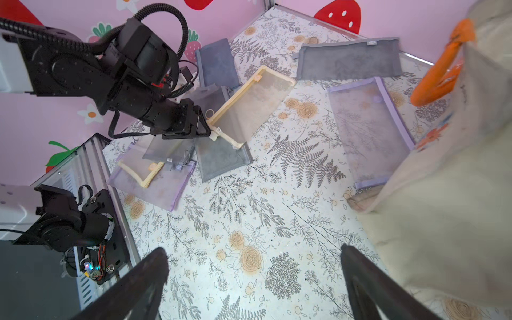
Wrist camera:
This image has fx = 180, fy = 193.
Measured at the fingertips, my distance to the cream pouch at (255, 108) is 398 millimetres.
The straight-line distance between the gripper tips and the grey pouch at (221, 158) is 336 millimetres.
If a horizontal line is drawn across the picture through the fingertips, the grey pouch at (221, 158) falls above it.
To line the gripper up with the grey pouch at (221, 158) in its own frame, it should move 76 millimetres to the left and 102 millimetres down.
